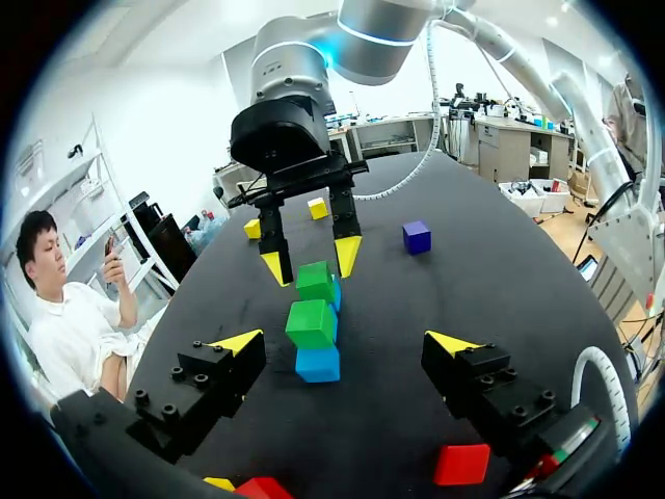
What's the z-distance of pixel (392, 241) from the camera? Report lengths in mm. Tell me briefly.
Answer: Pixel (392, 241) appears at a camera distance of 313 mm.
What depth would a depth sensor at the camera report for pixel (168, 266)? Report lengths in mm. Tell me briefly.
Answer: Pixel (168, 266) is at a depth of 1283 mm.
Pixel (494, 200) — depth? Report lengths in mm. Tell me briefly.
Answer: In this image, the depth of pixel (494, 200) is roughly 338 mm.
